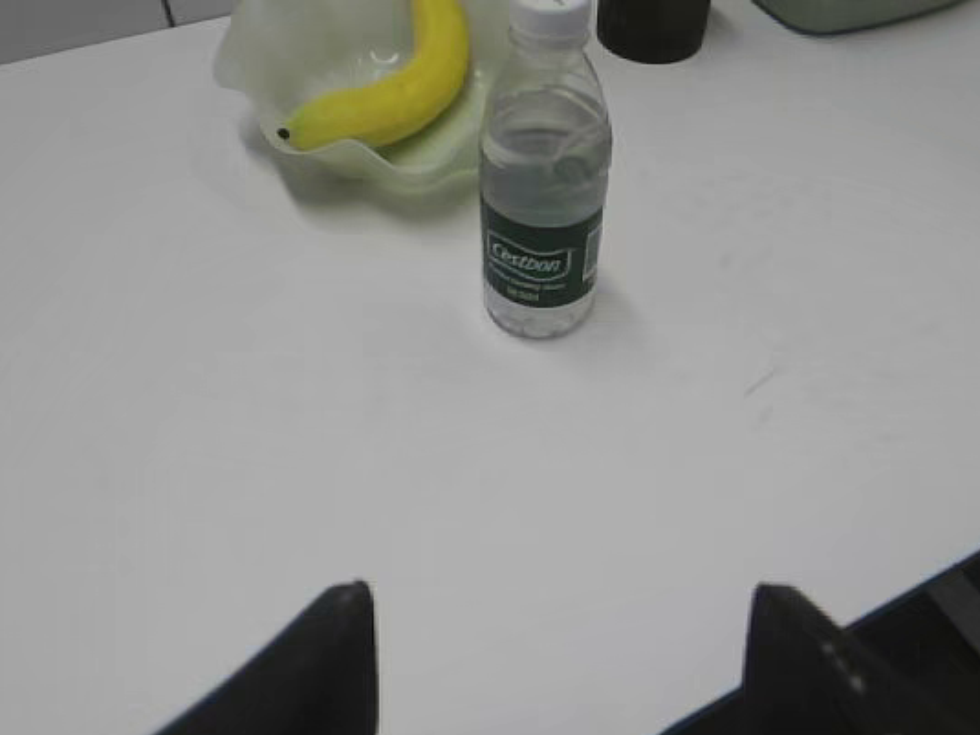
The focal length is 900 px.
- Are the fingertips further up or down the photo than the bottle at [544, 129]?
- down
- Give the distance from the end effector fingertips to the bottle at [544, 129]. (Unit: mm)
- 303 mm
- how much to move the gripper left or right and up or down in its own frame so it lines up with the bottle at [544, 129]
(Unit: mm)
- left 1 mm, up 50 mm
